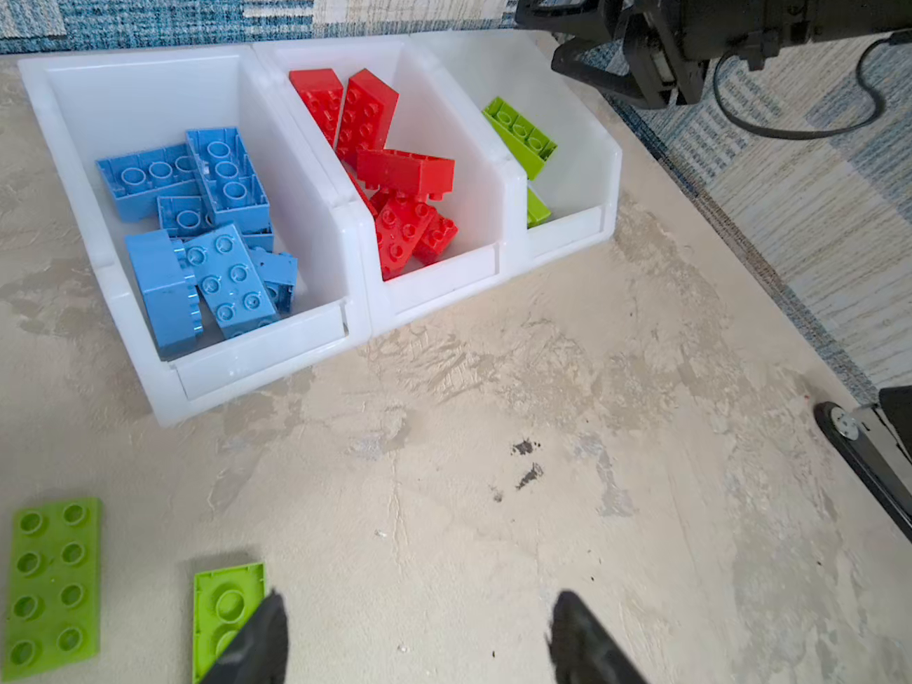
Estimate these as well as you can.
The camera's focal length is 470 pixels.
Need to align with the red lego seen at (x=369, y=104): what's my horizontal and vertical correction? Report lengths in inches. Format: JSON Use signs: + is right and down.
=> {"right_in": -1.2, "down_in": -3.1}
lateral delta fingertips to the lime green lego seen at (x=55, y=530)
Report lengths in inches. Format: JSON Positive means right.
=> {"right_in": -6.4}
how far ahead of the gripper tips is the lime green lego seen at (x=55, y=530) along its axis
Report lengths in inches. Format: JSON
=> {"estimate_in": 3.7}
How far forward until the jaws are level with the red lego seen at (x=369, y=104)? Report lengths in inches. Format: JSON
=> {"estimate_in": 11.9}
